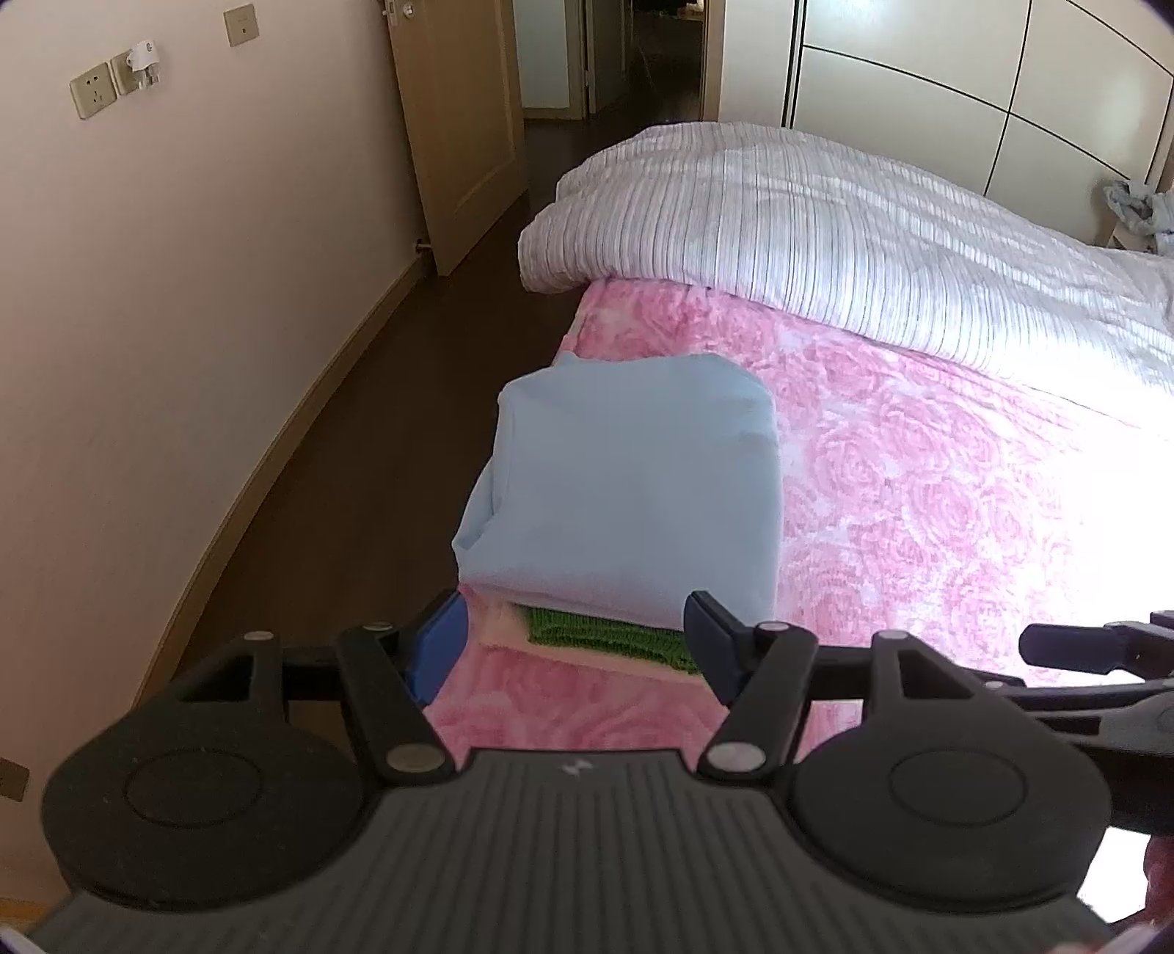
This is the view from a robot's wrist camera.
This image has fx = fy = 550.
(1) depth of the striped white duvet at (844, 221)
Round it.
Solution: 70 cm.
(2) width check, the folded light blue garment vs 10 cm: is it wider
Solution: Yes.
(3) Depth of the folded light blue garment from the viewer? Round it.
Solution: 41 cm.
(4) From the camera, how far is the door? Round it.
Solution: 146 cm.
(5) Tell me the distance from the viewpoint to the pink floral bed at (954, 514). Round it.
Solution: 54 cm.
